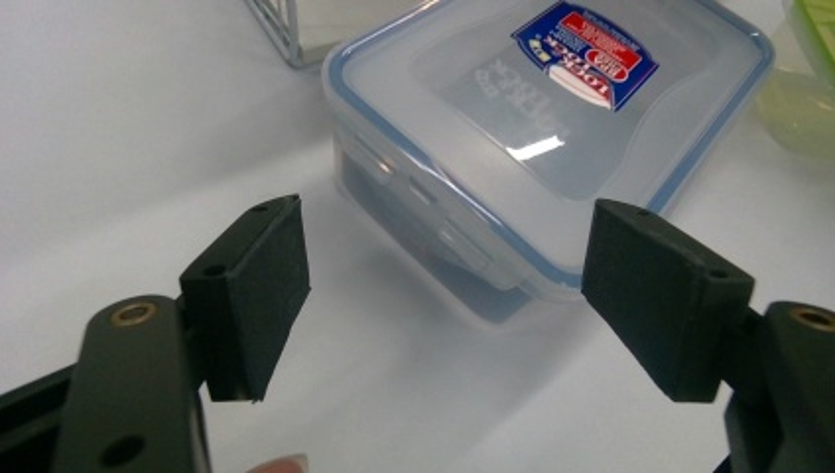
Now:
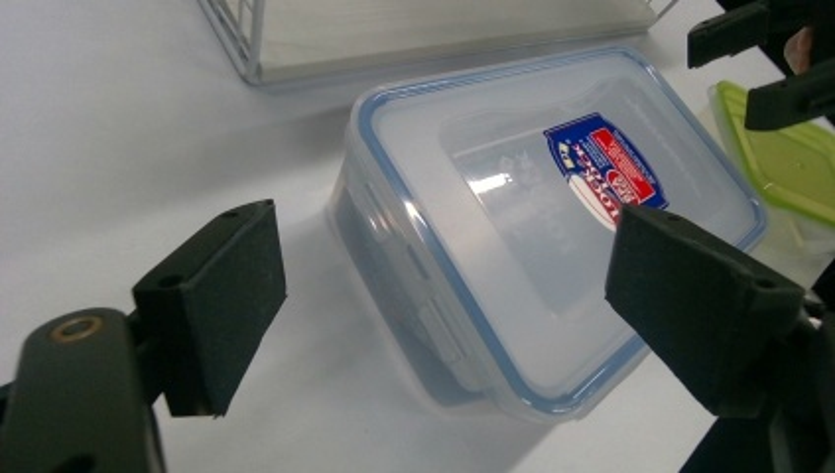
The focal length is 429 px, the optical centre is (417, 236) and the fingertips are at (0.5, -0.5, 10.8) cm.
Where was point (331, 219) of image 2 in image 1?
[341, 186]
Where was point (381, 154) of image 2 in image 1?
[360, 105]
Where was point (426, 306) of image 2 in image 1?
[444, 227]
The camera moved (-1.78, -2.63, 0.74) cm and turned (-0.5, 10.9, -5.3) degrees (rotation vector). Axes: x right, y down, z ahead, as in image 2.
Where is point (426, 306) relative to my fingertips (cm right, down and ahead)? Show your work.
In image 1: (444, 227)
Lens distortion: small
Without the rotation = (444, 227) rotated by (0.5, -10.9, 5.3) degrees = (363, 222)
Shift in y = 222 - 306 = -84 px
Pixels from centre = 222 - 236 = -14 px
Depth = (focal length * move down - pixels from centre * move ahead) / shift = (429 * (-2.63) - (-14) * 0.74) / (-84) = (-1128.27 - (-10.36)) / (-84) = -1117.91 / (-84) = 13.3 cm
Right of the camera = (x - centre x) * depth / focal length = (426 - 417) * 13.3 / 429 = 0.3 cm
Down from the camera = (y - centre y) * depth / focal length = (306 - 236) * 13.3 / 429 = 2.2 cm
Offset = (right, down, depth) - fingertips = (0.3, 2.2, 13.3) - (0.5, -0.5, 10.8) = (-0.2, 2.7, 2.5) cm
Would the fingertips close on that exact spot? no
